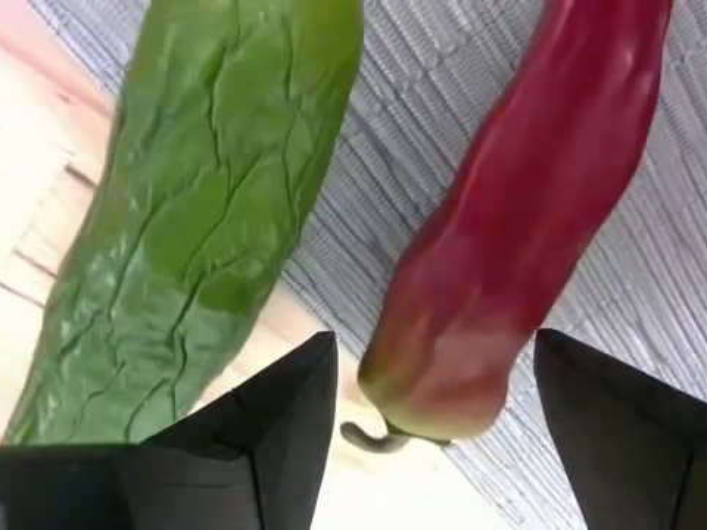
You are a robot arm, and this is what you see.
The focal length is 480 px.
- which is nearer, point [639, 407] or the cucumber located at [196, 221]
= point [639, 407]
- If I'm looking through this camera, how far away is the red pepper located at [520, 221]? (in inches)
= 3.7
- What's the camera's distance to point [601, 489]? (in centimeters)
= 7.5
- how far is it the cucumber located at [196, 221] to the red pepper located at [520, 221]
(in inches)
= 2.4
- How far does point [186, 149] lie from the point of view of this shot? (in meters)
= 0.086
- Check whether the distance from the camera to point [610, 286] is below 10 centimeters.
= no
